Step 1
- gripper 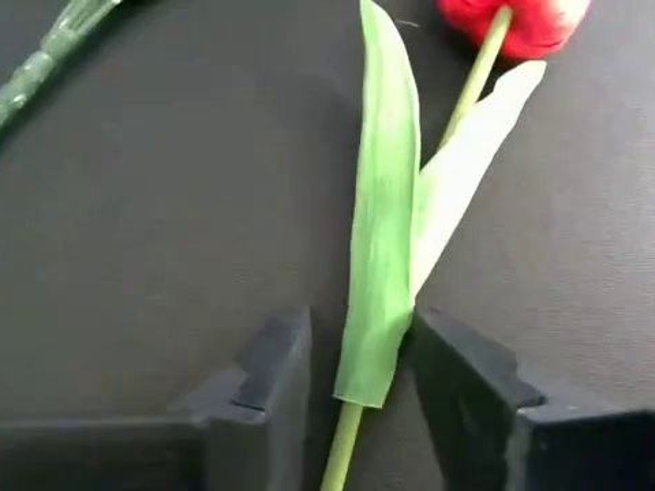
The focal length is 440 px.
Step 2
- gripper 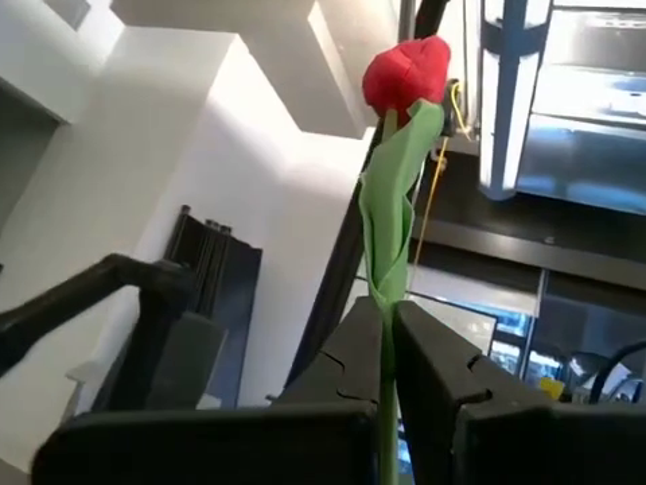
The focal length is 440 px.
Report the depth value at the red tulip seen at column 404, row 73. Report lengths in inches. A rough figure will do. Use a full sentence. The red tulip seen at column 404, row 73 sits 4 inches from the camera.
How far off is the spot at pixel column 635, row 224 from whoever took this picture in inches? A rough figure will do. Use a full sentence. From where the picture was taken, the spot at pixel column 635, row 224 is about 123 inches away.
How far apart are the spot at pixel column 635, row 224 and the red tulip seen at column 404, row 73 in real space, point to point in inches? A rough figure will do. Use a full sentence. Measured in 3D, the distance from the spot at pixel column 635, row 224 to the red tulip seen at column 404, row 73 is 150 inches.
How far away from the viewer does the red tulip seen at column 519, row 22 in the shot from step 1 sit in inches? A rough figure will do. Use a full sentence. Seen from the camera, the red tulip seen at column 519, row 22 in the shot from step 1 lies at a depth of 4 inches.
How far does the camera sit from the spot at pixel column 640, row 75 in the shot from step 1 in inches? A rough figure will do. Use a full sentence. The distance between the lens and the spot at pixel column 640, row 75 in the shot from step 1 is 5 inches.
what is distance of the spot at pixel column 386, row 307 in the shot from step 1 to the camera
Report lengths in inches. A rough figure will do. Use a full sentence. The camera sees the spot at pixel column 386, row 307 in the shot from step 1 at a depth of 4 inches.
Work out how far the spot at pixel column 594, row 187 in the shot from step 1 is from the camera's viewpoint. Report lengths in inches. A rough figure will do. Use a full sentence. The depth of the spot at pixel column 594, row 187 in the shot from step 1 is 5 inches.
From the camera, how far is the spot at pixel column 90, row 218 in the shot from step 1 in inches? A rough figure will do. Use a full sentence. The spot at pixel column 90, row 218 in the shot from step 1 has a depth from the camera of 4 inches.
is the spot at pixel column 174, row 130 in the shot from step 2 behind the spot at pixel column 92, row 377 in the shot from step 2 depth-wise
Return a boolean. True
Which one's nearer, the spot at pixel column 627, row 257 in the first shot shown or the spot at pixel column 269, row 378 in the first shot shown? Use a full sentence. Of the two, the spot at pixel column 627, row 257 in the first shot shown and the spot at pixel column 269, row 378 in the first shot shown, the one nearest the camera is the spot at pixel column 269, row 378 in the first shot shown.
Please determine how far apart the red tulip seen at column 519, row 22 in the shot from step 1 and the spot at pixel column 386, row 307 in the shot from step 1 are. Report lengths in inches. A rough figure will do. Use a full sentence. The spot at pixel column 386, row 307 in the shot from step 1 lies at a distance from the red tulip seen at column 519, row 22 in the shot from step 1 of about 3 inches.
